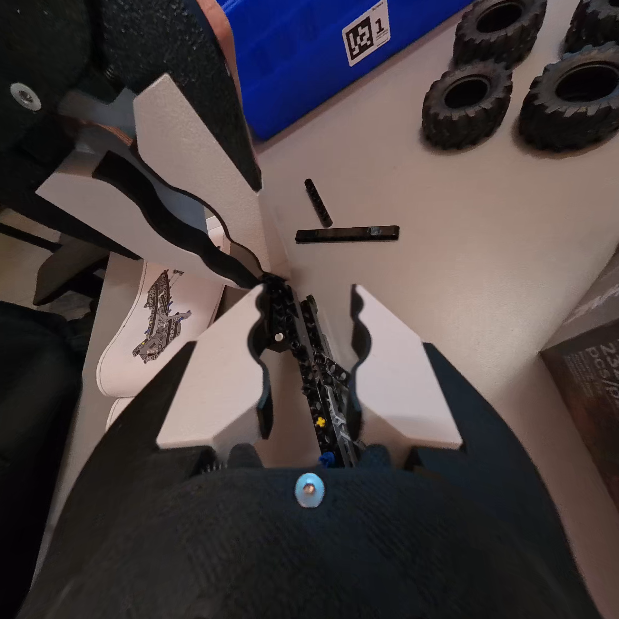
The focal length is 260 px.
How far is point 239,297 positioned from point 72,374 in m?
0.227

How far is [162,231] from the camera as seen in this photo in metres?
0.111

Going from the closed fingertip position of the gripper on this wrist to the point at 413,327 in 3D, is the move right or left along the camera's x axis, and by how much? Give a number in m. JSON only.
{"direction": "right", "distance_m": 0.069}

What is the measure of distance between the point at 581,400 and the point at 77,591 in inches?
6.78

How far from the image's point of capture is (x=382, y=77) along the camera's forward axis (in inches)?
9.89

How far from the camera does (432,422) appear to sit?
6.6 centimetres

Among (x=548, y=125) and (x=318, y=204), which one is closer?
(x=548, y=125)

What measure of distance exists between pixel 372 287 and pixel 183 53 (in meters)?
0.156

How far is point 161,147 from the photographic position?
84mm

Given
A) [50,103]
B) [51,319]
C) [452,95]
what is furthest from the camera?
[51,319]

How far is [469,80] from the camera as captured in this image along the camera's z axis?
186 mm

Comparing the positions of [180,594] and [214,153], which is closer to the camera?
[180,594]

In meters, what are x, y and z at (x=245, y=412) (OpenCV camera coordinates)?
(-0.017, 0.027, 0.068)

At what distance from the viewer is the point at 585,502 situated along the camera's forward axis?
119 millimetres

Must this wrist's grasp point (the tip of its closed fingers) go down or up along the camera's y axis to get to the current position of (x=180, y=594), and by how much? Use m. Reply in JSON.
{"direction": "down", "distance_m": 0.056}

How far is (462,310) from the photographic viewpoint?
16.3 cm

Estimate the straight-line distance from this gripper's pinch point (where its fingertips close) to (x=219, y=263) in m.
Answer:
0.051

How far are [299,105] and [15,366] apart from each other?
0.392m

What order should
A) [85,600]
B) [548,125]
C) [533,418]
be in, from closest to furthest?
[85,600] < [533,418] < [548,125]

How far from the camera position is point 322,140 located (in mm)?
260

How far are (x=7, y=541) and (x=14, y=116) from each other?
344mm

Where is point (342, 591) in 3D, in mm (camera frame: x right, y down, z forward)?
(5, 42, 39)

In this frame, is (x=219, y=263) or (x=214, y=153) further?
(x=219, y=263)

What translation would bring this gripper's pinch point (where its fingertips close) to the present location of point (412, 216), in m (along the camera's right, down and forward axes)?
(0.078, -0.056, 0.044)

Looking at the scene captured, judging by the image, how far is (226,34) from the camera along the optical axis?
90 mm

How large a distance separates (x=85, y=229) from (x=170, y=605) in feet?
0.402

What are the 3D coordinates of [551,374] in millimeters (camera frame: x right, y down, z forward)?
(128, 34, 137)
